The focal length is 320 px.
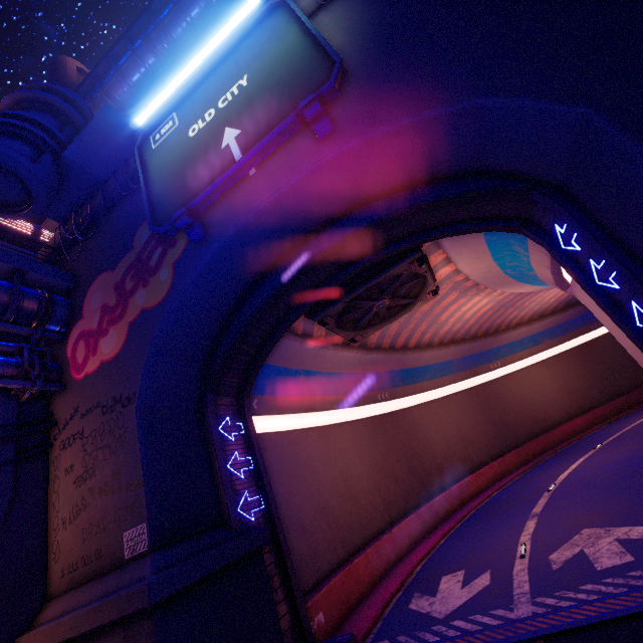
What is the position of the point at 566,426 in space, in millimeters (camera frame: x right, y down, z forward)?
(23970, 10287, 31500)

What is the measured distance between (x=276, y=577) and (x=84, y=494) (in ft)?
21.9

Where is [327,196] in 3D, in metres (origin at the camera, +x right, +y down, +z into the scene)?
(0.18, -4.01, 10.30)

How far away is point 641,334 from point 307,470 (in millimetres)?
13937

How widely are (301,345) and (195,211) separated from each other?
8401 mm

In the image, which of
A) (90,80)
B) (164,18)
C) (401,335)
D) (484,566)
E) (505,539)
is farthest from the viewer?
(90,80)

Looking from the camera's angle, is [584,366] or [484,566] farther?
[584,366]

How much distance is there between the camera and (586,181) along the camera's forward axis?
23.9 feet

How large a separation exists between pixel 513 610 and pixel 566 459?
19733mm

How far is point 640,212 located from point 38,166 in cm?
1781

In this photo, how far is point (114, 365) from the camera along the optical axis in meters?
10.9

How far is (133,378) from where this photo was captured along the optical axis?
1025 cm

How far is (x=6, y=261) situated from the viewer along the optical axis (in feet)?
38.2

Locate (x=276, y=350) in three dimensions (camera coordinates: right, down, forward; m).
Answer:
(-2.13, 1.36, 15.30)

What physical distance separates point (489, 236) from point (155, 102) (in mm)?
13811

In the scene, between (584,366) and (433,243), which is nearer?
(433,243)

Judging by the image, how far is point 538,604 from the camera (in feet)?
27.0

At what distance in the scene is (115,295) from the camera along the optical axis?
39.4ft

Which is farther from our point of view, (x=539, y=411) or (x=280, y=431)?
(x=539, y=411)

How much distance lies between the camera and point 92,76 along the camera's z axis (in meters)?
31.8

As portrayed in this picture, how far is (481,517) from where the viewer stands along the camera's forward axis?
59.4 ft

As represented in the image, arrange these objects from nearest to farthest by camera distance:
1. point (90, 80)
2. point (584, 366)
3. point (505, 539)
point (505, 539) < point (90, 80) < point (584, 366)

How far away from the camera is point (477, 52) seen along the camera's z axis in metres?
7.59
